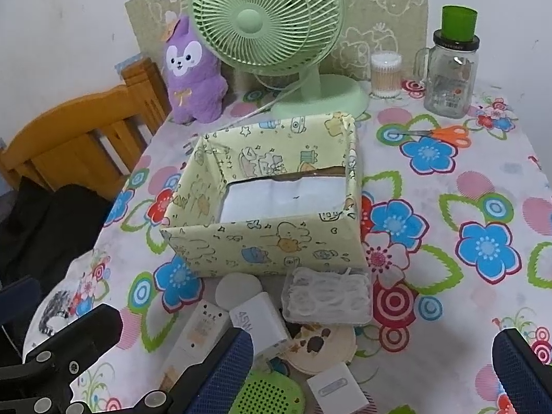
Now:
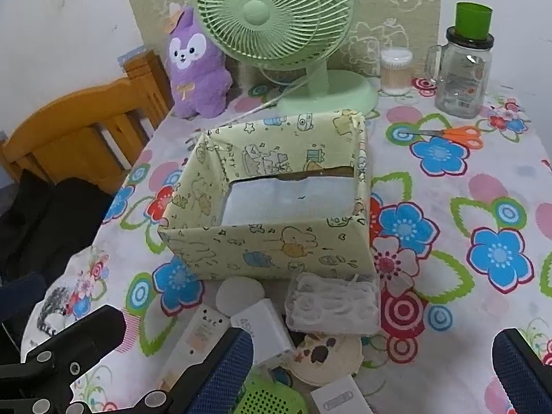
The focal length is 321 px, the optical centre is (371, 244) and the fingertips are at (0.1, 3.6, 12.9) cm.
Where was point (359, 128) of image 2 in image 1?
[349, 129]
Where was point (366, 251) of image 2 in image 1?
[358, 245]
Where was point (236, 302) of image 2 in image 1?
[235, 297]
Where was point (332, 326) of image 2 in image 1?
[326, 317]
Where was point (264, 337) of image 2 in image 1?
[262, 329]
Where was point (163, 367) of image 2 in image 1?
[165, 363]
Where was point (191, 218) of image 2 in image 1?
[190, 218]
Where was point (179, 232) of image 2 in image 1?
[180, 229]
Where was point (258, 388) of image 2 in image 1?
[257, 378]
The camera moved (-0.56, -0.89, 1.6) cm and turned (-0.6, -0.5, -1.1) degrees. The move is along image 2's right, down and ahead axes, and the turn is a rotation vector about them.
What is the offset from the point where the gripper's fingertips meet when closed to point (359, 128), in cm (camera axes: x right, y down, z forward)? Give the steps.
In image 1: (349, 129)
Lens distortion: small
Corrected for the turn = (349, 129) rotated by (0.6, 0.5, 1.1) degrees = (354, 125)
Parallax in x = 354 - 359 = -5 px, too small to triangulate
Depth: about 32.0 cm
Right of the camera: about -1.3 cm
Down from the camera: about -12.1 cm
Offset = (right, down, depth) - fingertips = (-1.3, -12.1, 32.0) - (0.1, 3.6, 12.9) = (-1.4, -15.7, 19.1) cm
Between the fingers? no
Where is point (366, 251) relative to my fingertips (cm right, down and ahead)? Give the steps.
In image 1: (358, 245)
Lens distortion: small
Corrected for the turn = (358, 245) rotated by (0.6, 0.5, 1.1) degrees = (361, 241)
Parallax in y = 241 - 251 = -10 px
Pixels from centre = 241 - 244 = -3 px
Depth = (focal length * move down - pixels from centre * move ahead) / parallax = (321 * (-0.89) - (-3) * 1.6) / (-10) = (-285.69 - (-4.8)) / (-10) = -280.89 / (-10) = 28.1 cm
Right of the camera = (x - centre x) * depth / focal length = (366 - 371) * 28.1 / 321 = -0.4 cm
Down from the camera = (y - centre y) * depth / focal length = (251 - 244) * 28.1 / 321 = 0.6 cm
Offset = (right, down, depth) - fingertips = (-0.4, 0.6, 28.1) - (0.1, 3.6, 12.9) = (-0.5, -3.0, 15.2) cm
Between the fingers? no
